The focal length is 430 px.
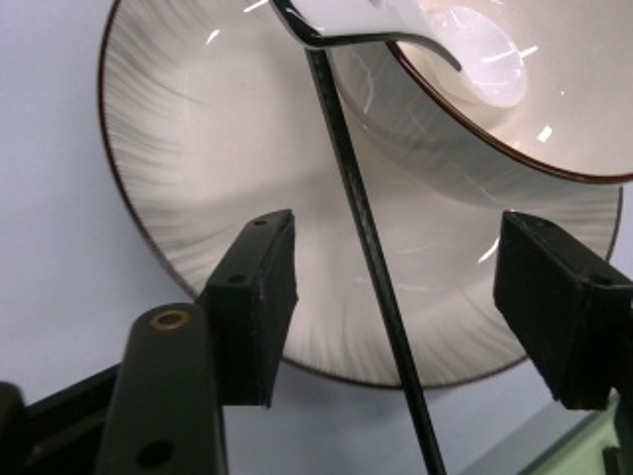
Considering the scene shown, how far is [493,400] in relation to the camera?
155 millimetres

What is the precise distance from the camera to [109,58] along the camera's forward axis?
0.125 meters

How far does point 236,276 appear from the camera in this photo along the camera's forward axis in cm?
7.4

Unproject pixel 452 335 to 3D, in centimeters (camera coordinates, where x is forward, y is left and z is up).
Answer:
(14.2, -4.6, -3.3)

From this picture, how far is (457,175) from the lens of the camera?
11.0 centimetres

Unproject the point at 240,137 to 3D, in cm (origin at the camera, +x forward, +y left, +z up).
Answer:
(15.4, 2.6, 3.5)

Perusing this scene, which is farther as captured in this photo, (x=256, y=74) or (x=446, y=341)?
(x=256, y=74)

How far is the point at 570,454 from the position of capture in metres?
0.149

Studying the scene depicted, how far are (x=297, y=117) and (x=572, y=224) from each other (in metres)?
0.113

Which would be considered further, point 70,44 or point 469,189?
point 70,44

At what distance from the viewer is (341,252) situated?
0.498 feet

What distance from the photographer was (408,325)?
14.6cm

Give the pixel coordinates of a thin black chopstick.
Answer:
(370,258)

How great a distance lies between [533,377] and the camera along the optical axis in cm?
16.1

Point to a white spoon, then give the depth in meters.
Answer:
[473, 46], 0.154 meters

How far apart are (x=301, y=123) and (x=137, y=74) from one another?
0.055 m

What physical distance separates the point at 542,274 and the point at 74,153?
14.4 centimetres

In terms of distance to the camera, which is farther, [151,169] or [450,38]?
[450,38]

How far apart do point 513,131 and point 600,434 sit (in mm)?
120
